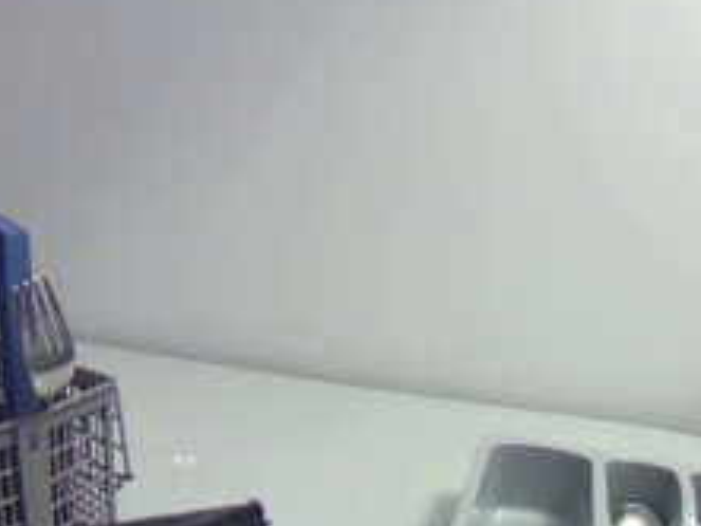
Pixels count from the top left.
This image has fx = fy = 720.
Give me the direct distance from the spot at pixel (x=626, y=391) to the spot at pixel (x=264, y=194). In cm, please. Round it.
47cm

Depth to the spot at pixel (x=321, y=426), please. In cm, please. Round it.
68cm

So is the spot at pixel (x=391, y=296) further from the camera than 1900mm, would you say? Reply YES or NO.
NO

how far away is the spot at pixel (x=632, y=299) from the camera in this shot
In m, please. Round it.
0.75m

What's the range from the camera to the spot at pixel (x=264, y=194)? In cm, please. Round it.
82cm

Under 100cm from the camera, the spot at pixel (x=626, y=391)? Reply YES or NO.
YES

